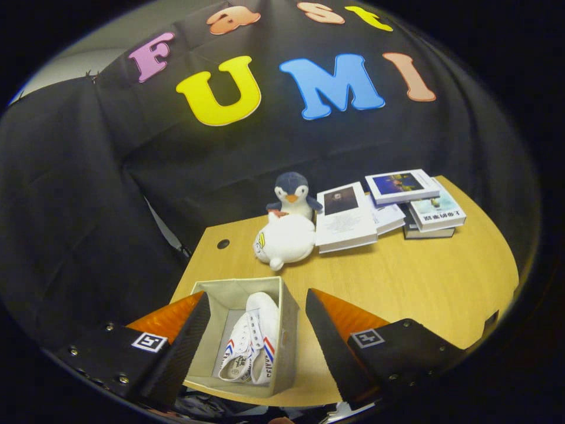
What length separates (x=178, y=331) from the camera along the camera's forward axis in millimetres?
77

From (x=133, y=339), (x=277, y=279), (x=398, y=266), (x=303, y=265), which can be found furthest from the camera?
(x=303, y=265)

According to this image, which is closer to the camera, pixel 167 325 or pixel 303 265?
pixel 167 325

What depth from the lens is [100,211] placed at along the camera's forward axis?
528 millimetres

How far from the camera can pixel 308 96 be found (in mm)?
578

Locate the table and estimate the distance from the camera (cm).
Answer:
[404,282], 36.6 cm

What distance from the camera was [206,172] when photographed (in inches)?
29.77

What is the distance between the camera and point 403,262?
1.353 ft

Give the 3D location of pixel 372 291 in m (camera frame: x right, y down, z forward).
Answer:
(0.218, 0.205, 0.381)

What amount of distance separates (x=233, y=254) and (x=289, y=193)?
30.8 centimetres

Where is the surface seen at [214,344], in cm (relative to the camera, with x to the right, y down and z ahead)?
(-14.4, 35.2, 32.3)

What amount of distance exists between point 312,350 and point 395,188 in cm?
55.5

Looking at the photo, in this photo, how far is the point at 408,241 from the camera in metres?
0.458

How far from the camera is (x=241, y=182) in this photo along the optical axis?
78.9cm

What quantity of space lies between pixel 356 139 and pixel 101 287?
3.948 feet

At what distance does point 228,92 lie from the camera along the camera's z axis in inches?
22.16

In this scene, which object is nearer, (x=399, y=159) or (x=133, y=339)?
(x=133, y=339)

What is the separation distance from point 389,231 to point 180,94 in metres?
0.921
